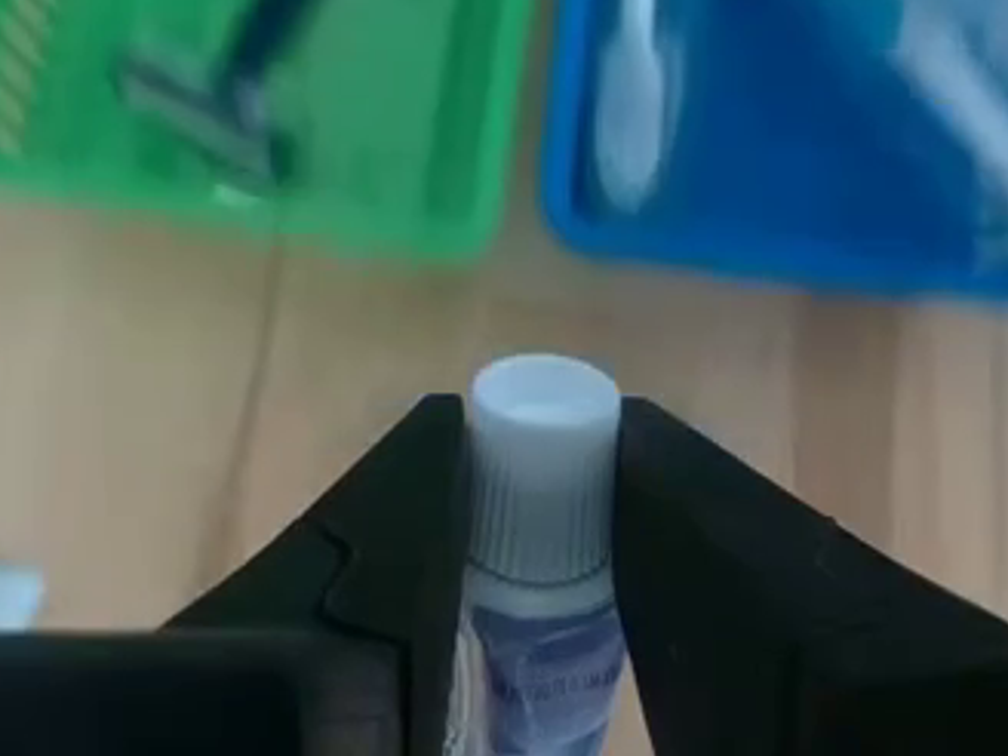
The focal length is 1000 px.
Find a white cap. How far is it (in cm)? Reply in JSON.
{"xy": [545, 407], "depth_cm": 9.3}
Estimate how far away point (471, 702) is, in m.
0.10
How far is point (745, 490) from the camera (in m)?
0.08
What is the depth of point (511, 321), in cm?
21.8
